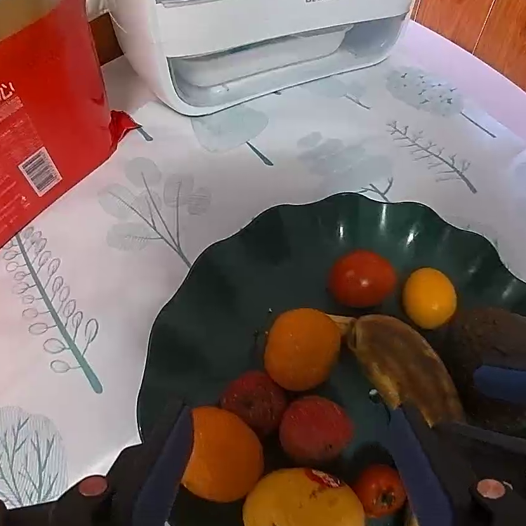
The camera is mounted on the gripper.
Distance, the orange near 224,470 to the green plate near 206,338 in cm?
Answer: Around 7.4 cm.
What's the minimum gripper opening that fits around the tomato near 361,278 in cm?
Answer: Around 3.5 cm.
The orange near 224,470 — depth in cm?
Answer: Around 15.2 cm.
